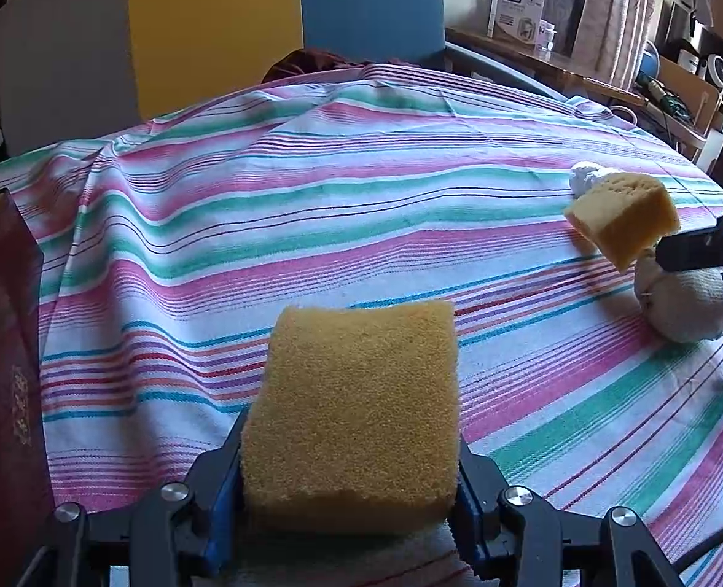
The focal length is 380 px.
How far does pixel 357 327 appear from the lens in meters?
0.106

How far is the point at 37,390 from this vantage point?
11.3 centimetres

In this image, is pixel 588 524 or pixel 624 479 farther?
pixel 624 479

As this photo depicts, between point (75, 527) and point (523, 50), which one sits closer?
point (75, 527)

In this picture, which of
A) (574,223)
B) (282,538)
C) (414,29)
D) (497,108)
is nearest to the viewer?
(282,538)

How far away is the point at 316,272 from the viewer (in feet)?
0.576

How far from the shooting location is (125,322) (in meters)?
0.131

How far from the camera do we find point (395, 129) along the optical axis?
30.8 cm

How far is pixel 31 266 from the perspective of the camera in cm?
15.3

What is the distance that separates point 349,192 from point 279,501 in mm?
189

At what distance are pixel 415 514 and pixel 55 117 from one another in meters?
0.962

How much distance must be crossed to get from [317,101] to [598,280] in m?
0.270

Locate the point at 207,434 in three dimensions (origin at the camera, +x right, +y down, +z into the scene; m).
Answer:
(-0.050, 0.046, 0.110)

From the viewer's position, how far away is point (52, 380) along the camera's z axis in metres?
0.118

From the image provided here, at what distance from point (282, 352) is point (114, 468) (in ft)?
0.257

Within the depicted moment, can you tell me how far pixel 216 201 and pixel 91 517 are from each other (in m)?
0.185

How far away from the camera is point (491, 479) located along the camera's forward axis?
0.259 ft

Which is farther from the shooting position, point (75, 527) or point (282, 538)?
point (282, 538)

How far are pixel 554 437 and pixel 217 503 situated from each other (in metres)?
0.121

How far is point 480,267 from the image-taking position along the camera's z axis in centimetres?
19.2

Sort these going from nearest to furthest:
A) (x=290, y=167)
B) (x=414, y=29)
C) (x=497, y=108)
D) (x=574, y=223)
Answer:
1. (x=574, y=223)
2. (x=290, y=167)
3. (x=497, y=108)
4. (x=414, y=29)

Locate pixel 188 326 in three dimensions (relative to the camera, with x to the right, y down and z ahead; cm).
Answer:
(-7.2, 1.3, 14.5)

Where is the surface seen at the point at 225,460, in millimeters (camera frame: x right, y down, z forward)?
(-33, 41, 82)
